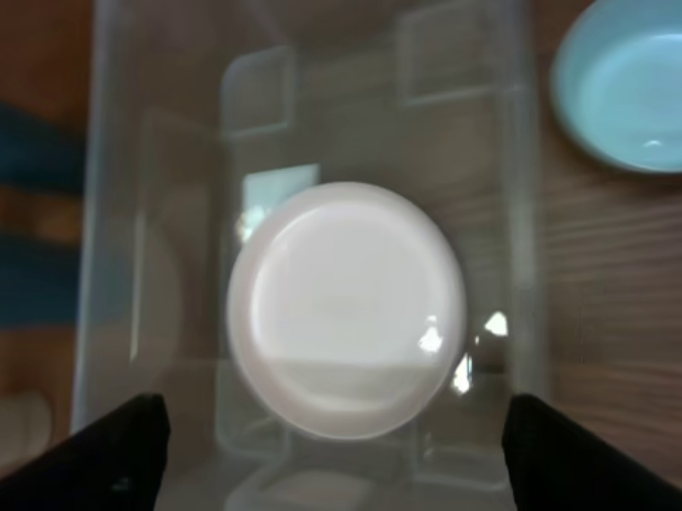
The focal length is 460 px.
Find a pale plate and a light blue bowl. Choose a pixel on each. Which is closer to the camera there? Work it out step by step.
Pale plate: pixel (347, 310), depth ≈ 34.8 cm
Light blue bowl: pixel (668, 80), depth ≈ 29.5 cm
Compare the depths: 29.5 < 34.8
Answer: light blue bowl
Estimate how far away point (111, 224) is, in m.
0.308
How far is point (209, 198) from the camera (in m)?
0.420
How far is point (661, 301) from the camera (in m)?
0.282
